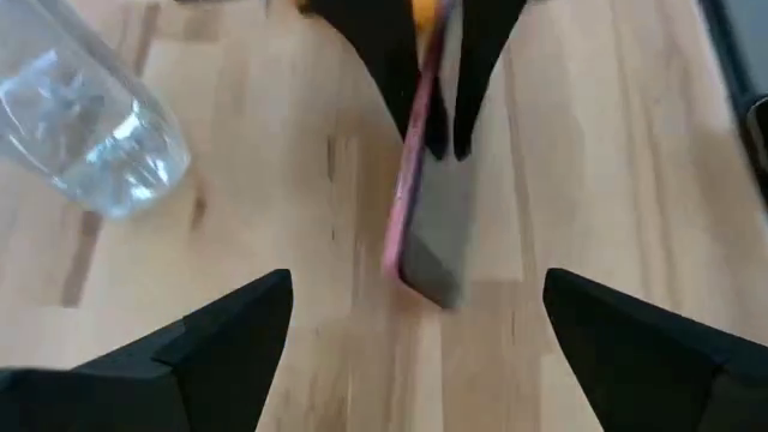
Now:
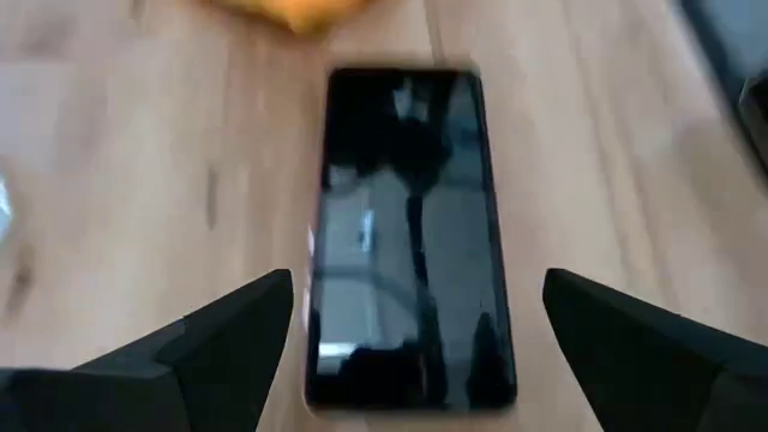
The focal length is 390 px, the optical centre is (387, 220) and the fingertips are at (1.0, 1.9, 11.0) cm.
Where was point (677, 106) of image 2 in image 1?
[698, 119]
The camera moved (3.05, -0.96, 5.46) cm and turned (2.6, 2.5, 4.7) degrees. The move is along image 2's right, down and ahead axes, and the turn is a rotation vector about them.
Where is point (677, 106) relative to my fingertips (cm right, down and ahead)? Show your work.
Same point in image 1: (698, 119)
Lens distortion: small
With the camera's turn undone = (698, 119) rotated by (-2.6, -2.5, -4.7) degrees = (660, 117)
Shift in x = 660 - 677 = -17 px
Pixels from centre = 660 - 387 = 273 px
Depth = (focal length * move right - pixels from centre * move ahead) / shift = (390 * 3.05 - 273 * 5.46) / (-17) = (1189.5 - 1490.58) / (-17) = -301.08 / (-17) = 17.7 cm
Right of the camera: about 13.4 cm
Down from the camera: about -5.2 cm
From the fingertips = (right, down, depth) - fingertips = (13.4, -5.2, 17.7) - (1.0, 1.9, 11.0) = (12.4, -7.1, 6.7) cm
Between the fingers? no
